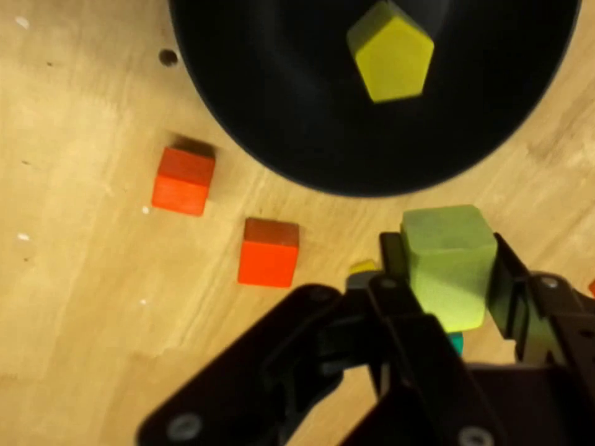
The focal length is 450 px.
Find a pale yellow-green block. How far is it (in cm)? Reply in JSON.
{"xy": [390, 44], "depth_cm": 20.5}
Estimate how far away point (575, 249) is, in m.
0.38
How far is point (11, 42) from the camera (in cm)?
23.2
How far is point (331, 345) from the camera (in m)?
0.12
